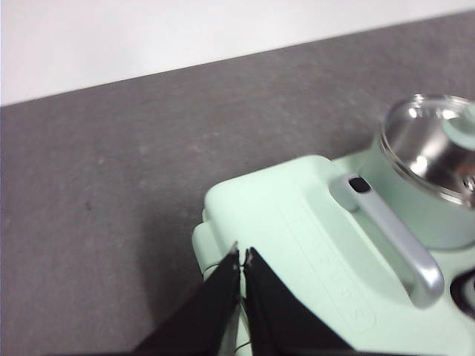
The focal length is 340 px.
| lateral correction for the griddle cover at pixel (x=297, y=245) | right |
| depth at the griddle cover at pixel (x=297, y=245) (cm) | 33.3 |
